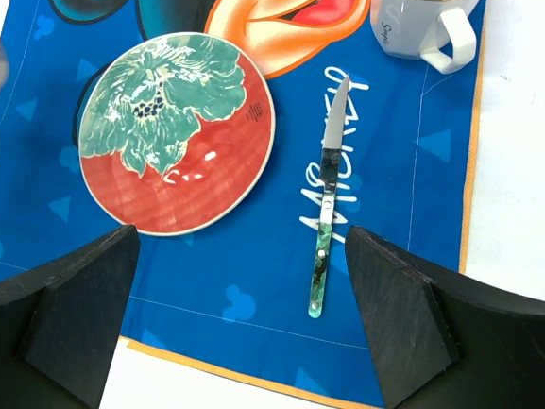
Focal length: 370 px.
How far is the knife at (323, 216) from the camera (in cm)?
35.3
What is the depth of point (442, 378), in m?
0.075
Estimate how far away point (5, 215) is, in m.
0.444
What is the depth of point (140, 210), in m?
0.381
